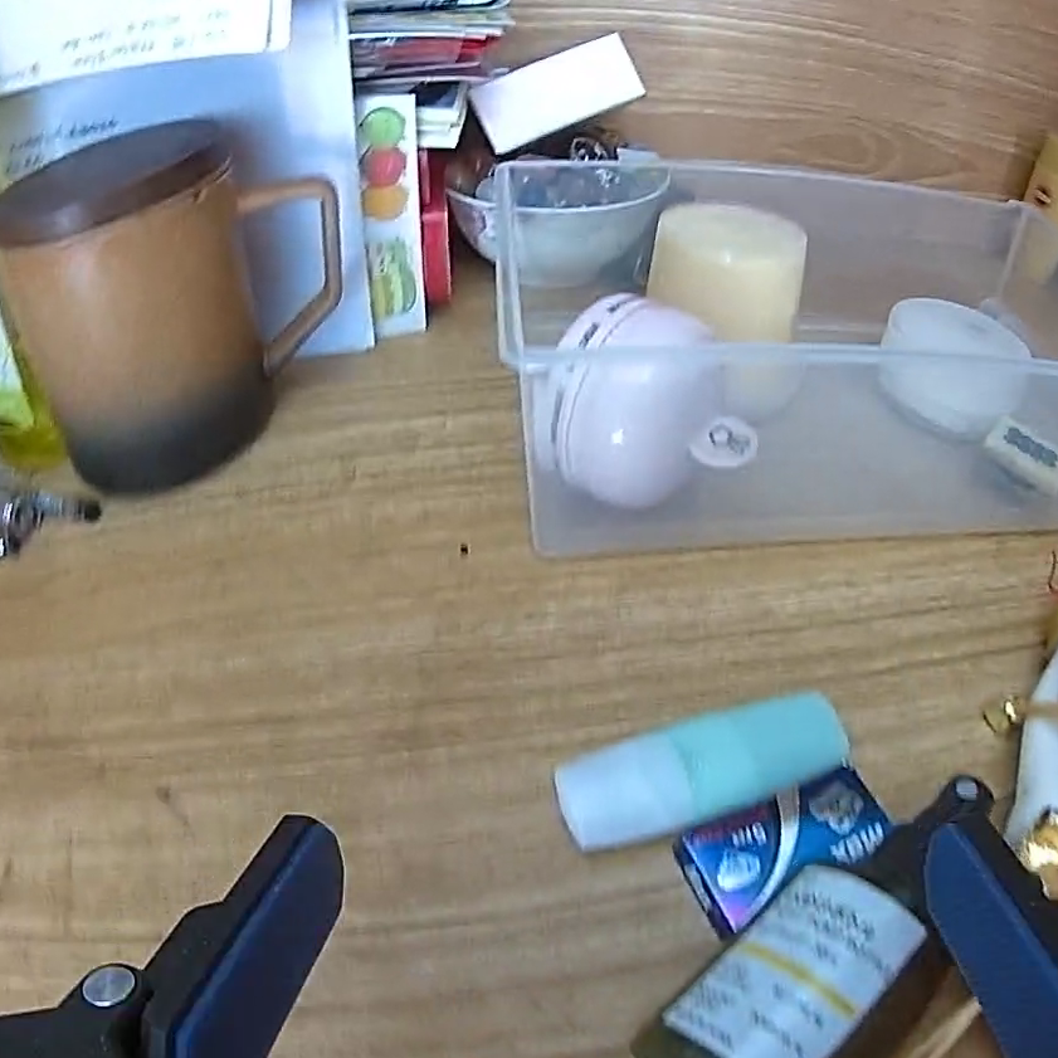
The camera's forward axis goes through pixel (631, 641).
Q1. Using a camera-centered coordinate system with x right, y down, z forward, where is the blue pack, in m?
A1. (0.033, 0.053, 0.169)

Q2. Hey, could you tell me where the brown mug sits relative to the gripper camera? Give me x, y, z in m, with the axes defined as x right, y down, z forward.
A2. (-0.149, -0.094, 0.188)

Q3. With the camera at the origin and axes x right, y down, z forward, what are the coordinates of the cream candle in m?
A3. (0.030, -0.112, 0.235)

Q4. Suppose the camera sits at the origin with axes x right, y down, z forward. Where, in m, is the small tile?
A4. (0.126, -0.051, 0.225)

